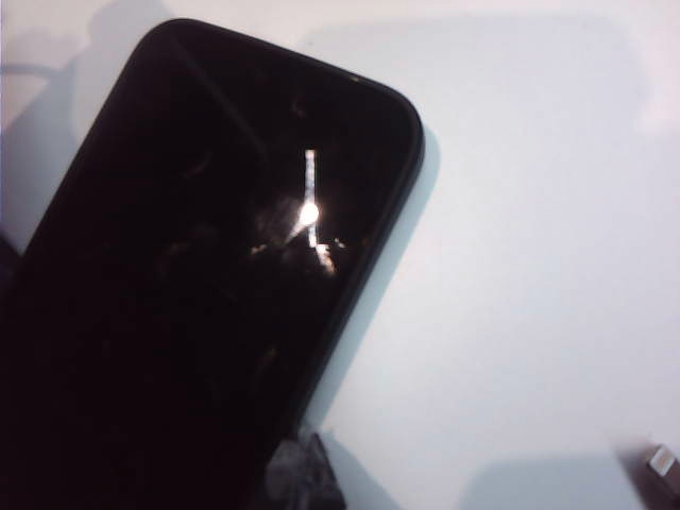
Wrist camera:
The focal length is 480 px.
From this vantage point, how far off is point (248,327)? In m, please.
~0.103 m.
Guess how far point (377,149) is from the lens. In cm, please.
~10.2 cm.
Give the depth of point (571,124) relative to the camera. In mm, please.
~101 mm.
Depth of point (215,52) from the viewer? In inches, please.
~4.6 in.
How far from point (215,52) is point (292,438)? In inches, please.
~3.6 in.
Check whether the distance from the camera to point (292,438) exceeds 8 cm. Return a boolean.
True
